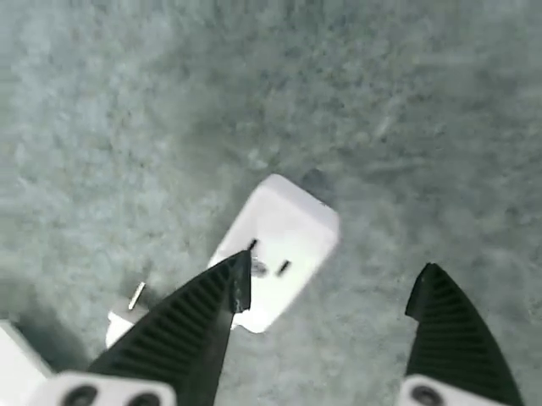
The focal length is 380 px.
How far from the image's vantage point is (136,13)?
13.0cm

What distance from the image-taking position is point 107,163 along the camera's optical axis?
0.480 ft

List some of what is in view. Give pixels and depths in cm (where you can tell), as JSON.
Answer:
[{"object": "white plug", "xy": [128, 317]}, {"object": "white outlet socket", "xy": [284, 241], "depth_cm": 12.9}]

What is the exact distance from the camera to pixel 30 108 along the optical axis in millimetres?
146

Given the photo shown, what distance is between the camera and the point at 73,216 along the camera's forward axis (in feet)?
0.51

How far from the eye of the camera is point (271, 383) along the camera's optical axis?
0.16 metres

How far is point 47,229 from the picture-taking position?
15.9cm

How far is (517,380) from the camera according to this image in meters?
0.14

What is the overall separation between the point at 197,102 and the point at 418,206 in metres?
0.09

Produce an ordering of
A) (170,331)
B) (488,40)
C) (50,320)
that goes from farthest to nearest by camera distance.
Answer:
(50,320), (488,40), (170,331)

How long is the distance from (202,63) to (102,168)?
2.23 inches

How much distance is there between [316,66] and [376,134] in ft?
0.10

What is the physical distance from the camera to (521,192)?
12.5 centimetres

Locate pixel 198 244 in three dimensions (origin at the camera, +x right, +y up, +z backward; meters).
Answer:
(-0.032, -0.016, -0.149)

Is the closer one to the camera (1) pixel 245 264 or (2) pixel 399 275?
(1) pixel 245 264

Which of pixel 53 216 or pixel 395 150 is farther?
pixel 53 216

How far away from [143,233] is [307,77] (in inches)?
3.42

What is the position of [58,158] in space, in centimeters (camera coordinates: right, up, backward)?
(-8.6, 1.7, -14.9)
